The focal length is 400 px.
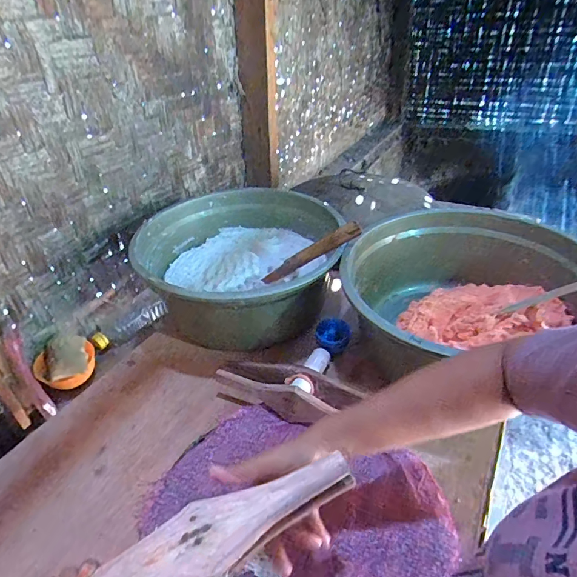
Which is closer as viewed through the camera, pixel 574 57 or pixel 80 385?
pixel 80 385

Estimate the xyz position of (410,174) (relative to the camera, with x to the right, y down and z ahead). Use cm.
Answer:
(69.0, -64.5, 228.0)

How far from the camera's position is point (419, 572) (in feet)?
1.484

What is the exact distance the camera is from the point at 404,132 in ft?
6.905

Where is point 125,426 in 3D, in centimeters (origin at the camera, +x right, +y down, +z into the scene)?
(-26.4, 22.4, 65.6)

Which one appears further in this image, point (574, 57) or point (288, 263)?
point (574, 57)

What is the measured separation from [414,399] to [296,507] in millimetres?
175

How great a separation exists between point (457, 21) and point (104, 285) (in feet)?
5.794

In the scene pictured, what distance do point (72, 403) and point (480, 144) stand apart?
7.012ft

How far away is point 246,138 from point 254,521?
105.4 centimetres

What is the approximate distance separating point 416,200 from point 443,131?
1.189 metres

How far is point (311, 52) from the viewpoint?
1301mm

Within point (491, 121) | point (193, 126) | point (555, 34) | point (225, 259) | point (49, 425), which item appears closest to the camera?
point (49, 425)

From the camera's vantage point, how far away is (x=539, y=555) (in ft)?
0.859

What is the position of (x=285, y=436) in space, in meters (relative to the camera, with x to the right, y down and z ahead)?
(-0.004, 0.223, 0.609)

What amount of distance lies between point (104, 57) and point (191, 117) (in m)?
0.262

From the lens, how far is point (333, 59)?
1.427 meters

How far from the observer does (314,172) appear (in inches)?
63.86

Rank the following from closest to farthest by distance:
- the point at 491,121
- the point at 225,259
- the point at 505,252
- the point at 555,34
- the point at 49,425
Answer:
the point at 49,425, the point at 505,252, the point at 225,259, the point at 555,34, the point at 491,121

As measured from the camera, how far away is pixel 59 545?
0.511m

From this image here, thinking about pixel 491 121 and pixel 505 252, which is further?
pixel 491 121

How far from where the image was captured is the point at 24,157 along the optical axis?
701 mm

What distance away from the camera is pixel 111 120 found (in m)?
0.820
